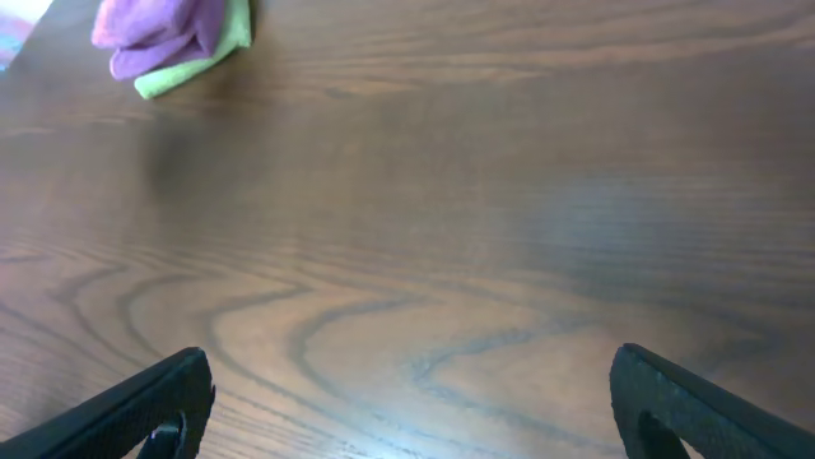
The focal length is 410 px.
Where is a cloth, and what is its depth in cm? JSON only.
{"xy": [162, 32], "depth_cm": 43.4}
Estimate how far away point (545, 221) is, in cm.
26.8
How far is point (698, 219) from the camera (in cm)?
23.5
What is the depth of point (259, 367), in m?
0.308
